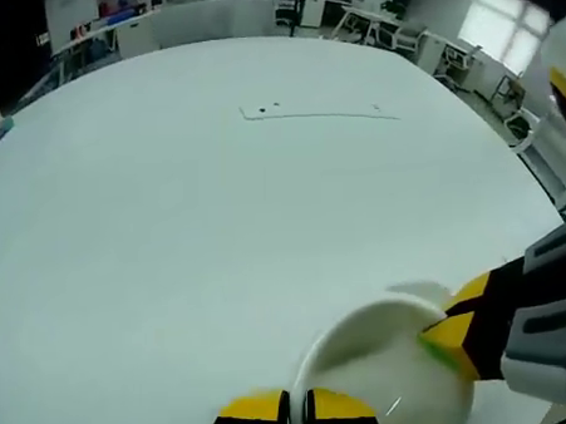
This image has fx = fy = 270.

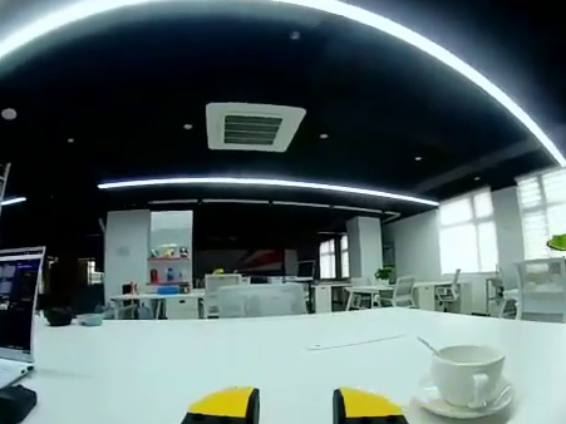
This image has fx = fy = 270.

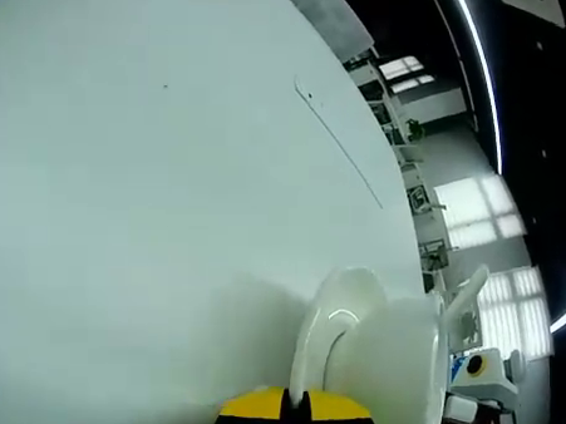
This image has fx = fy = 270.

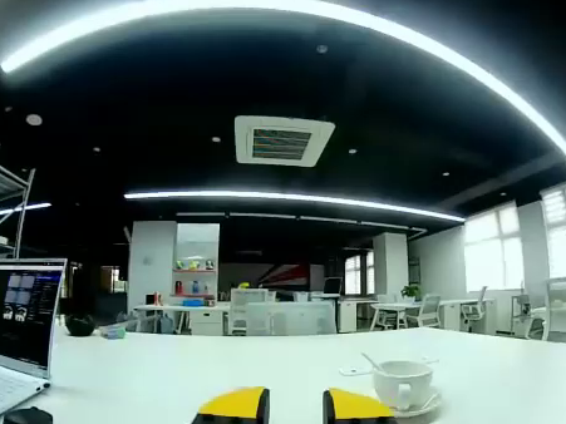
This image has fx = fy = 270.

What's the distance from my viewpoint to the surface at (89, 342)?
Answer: 679 millimetres
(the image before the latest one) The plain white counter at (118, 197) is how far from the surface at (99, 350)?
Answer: 66 millimetres
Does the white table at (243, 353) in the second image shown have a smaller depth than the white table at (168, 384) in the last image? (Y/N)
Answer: N
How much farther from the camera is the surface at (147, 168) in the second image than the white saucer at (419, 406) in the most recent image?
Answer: 3313 millimetres
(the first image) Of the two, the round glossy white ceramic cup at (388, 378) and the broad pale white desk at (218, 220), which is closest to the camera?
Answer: the round glossy white ceramic cup
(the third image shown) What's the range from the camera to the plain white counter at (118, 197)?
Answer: 104 millimetres
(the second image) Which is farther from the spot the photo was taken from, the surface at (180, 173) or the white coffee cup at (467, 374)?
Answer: the surface at (180, 173)
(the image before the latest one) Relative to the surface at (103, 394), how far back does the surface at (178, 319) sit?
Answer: 43 millimetres
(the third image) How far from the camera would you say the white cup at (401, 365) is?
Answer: 96 millimetres
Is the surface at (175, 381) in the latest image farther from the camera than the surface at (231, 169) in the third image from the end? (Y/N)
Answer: N
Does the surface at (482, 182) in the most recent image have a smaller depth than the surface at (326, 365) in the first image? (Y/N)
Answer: N
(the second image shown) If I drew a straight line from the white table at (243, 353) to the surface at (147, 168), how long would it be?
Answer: 3743 millimetres
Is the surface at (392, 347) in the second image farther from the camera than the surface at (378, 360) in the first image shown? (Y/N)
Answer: Y
